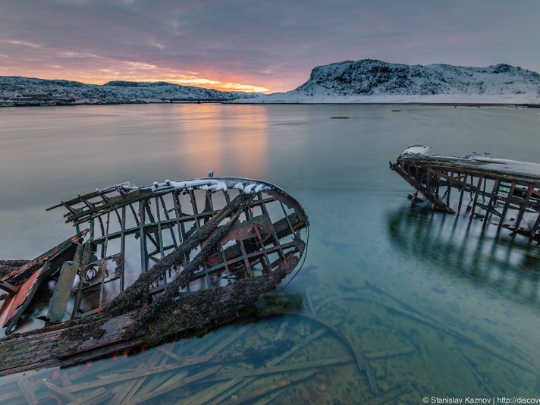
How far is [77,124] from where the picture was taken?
70.9m

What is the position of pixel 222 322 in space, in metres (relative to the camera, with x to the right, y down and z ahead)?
(-1.50, 3.79, 8.48)

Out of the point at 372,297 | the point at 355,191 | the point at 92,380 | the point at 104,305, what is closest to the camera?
the point at 92,380

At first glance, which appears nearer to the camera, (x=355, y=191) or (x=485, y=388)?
(x=485, y=388)

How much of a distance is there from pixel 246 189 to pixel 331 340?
5.67 m

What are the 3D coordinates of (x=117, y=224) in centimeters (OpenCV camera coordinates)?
(-839, 124, 1477)

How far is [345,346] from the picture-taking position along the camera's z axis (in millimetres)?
7846

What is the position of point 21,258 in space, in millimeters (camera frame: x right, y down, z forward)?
(-11068, 2486, 11886)

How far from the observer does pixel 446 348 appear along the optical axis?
7859 mm

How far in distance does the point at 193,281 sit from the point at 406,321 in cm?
756

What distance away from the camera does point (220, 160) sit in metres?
32.9

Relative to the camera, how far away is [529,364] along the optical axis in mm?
7370

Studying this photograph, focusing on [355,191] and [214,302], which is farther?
[355,191]

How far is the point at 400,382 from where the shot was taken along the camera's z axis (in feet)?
22.7

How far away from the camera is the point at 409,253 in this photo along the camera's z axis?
12.6 m

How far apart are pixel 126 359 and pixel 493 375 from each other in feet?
31.9

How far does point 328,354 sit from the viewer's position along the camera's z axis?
760 cm

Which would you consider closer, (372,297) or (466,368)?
(466,368)

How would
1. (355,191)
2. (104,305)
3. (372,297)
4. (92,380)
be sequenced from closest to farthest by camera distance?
(92,380)
(104,305)
(372,297)
(355,191)

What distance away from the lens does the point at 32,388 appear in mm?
6412

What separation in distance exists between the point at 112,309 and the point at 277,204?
11.6 metres

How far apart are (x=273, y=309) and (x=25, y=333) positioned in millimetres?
6978

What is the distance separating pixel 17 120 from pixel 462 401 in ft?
351
